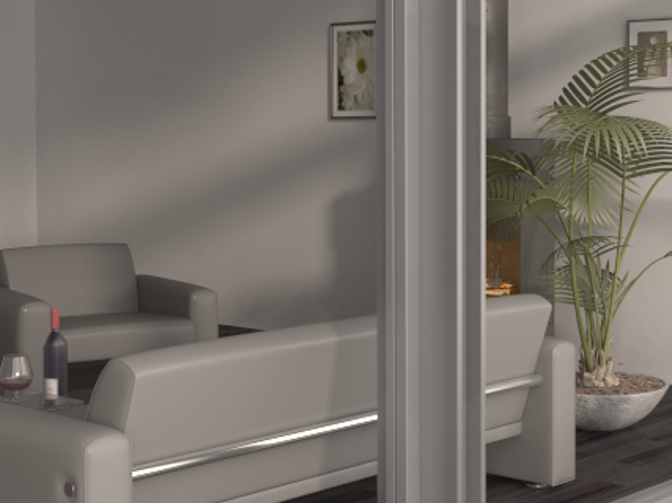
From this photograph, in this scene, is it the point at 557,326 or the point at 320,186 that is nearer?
the point at 557,326

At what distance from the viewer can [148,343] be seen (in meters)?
6.40

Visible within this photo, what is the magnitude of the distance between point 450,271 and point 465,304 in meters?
0.14

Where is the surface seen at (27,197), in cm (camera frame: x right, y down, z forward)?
(-229, -41, 1064)

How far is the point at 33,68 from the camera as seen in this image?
10.6 meters

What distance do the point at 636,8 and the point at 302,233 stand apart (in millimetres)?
2728

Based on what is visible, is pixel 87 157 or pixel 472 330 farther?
pixel 87 157

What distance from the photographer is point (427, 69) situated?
11.9 ft

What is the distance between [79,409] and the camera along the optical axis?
442cm

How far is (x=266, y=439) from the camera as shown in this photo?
3961mm

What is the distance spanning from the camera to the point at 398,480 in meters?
3.73

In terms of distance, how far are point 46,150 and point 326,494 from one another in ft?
20.3

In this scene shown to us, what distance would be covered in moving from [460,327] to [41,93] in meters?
7.51

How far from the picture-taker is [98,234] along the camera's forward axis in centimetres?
1019

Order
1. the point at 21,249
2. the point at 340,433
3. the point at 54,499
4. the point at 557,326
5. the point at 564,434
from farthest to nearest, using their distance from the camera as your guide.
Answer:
1. the point at 557,326
2. the point at 21,249
3. the point at 564,434
4. the point at 340,433
5. the point at 54,499

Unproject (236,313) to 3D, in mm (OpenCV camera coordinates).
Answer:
(-638, 401, 9196)

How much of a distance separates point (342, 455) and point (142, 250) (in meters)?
5.76

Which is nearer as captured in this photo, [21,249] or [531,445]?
[531,445]

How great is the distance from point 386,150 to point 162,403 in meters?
0.87

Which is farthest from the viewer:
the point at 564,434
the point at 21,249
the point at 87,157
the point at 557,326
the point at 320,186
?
the point at 87,157

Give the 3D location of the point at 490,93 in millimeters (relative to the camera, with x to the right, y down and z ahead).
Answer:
(765, -785, 6862)

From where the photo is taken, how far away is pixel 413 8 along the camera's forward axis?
3623 mm

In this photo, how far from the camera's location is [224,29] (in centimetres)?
911
